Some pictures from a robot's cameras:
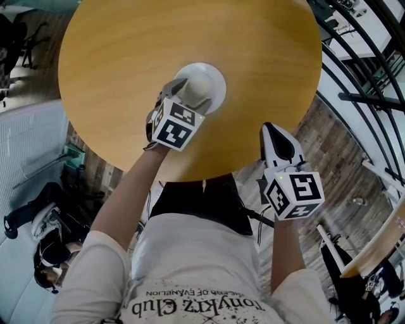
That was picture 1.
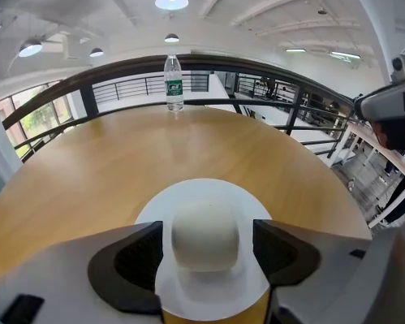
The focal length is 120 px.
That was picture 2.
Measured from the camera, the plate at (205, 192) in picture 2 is 6.3 inches away.
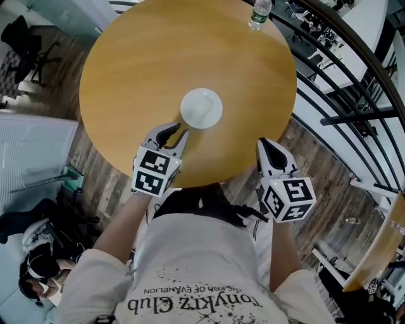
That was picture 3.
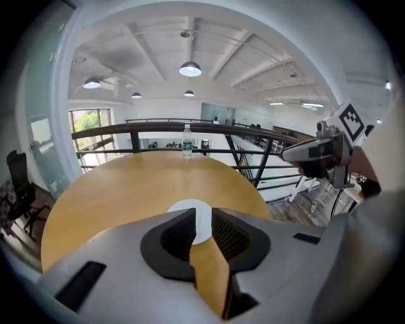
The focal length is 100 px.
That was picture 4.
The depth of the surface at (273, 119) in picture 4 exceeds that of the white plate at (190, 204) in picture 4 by 225.1 inches.
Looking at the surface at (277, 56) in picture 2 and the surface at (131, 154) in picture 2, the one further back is the surface at (277, 56) in picture 2.
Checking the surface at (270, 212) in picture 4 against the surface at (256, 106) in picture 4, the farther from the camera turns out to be the surface at (256, 106) in picture 4.
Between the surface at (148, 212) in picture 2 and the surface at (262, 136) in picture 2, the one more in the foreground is the surface at (148, 212) in picture 2.
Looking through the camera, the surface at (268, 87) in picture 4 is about 149.0 inches away.
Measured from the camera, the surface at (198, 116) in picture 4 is 235.8 inches away.
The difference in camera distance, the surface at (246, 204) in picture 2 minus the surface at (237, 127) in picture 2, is -7.8 inches.
